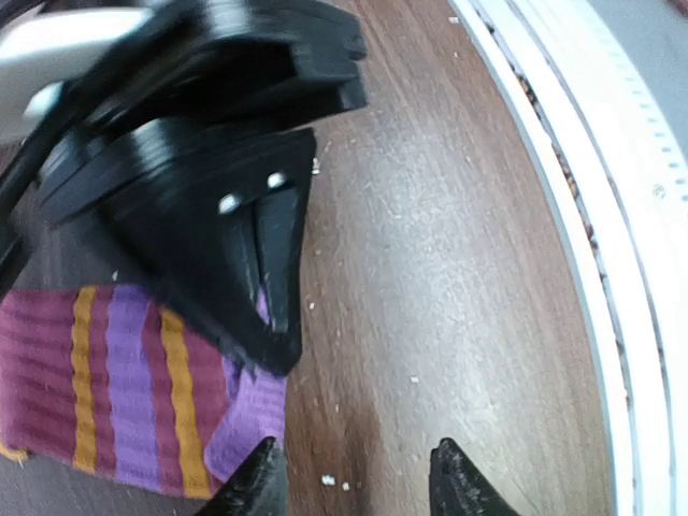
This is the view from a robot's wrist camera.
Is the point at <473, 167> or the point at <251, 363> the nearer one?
The point at <251, 363>
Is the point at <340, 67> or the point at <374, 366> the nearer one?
The point at <340, 67>
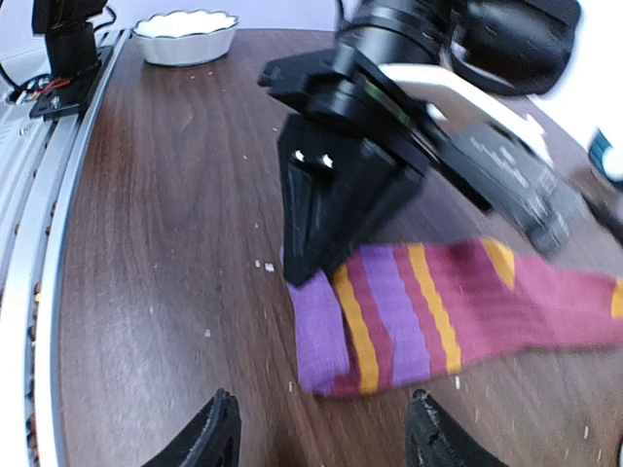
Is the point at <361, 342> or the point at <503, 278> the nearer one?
The point at <361, 342>
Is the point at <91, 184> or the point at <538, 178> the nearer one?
The point at <538, 178>
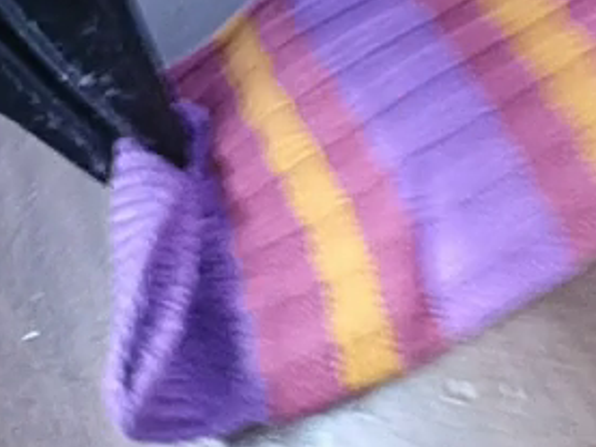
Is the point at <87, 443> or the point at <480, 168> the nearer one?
The point at <480, 168>
